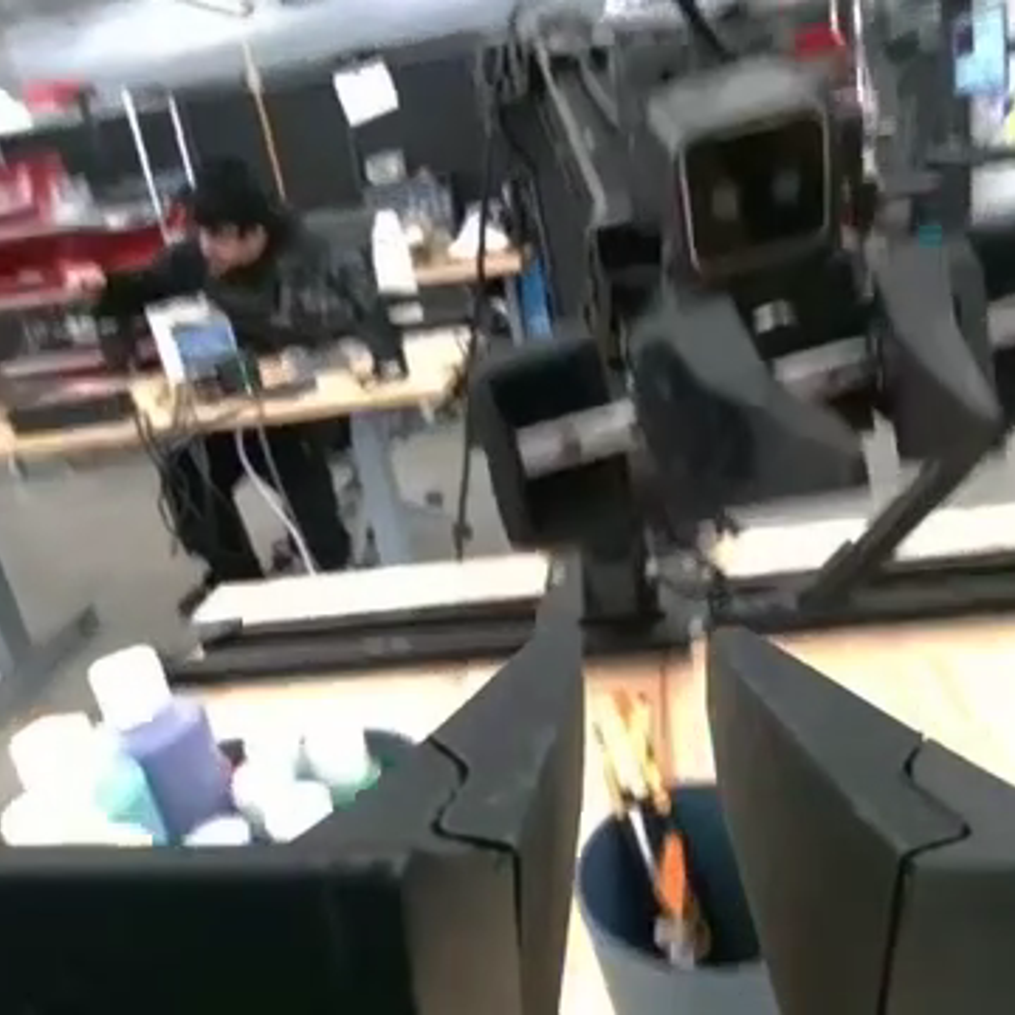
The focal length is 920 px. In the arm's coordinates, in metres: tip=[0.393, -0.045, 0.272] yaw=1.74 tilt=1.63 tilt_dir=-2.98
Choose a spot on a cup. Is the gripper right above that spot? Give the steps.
Cup: at (649, 864)
Going straight down, the gripper lands: below the picture
Gap right in the picture: about -0.002 m
Gap up in the picture: about 0.162 m
Picture right, in the arm's axes = (cos(yaw), sin(yaw)) = (cos(1.74), sin(1.74)) = (-0.168, 0.986)
Picture up, in the arm's axes = (-sin(yaw), cos(yaw)) = (-0.986, -0.168)
Move = gap right * picture right + gap up * picture up = -0.002 * (-0.168, 0.986) + 0.162 * (-0.986, -0.168) = (-0.159, -0.029) m
New position = tip + move = (0.393, -0.045) + (-0.159, -0.029) = (0.234, -0.074) m
Distance to move = sqrt((-0.159)^2 + (-0.029)^2) = 0.162 m
Lined up (within 0.02 m)? 0.162 >= 0.02, so no
